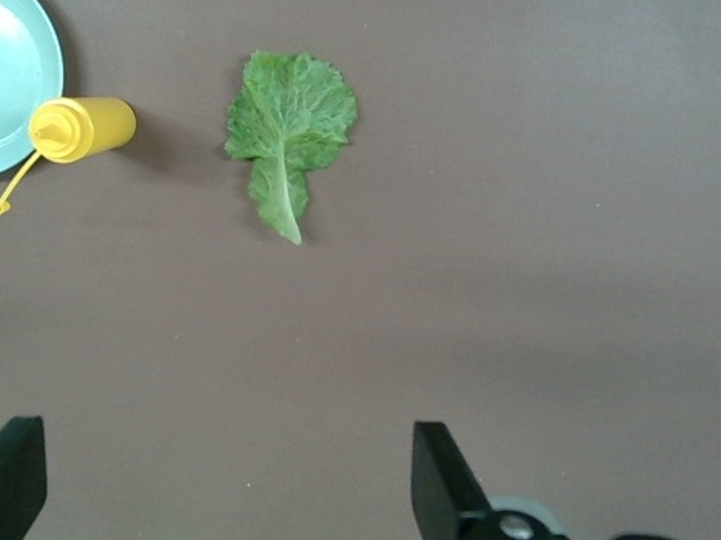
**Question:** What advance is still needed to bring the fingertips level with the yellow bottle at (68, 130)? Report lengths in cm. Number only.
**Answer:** 29.2

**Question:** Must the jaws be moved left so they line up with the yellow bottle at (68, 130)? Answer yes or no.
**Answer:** Yes

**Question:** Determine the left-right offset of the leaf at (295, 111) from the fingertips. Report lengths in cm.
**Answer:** right: 3.2

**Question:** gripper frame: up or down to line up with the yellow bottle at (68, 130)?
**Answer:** up

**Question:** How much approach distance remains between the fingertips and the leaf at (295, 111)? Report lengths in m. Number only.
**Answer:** 0.423

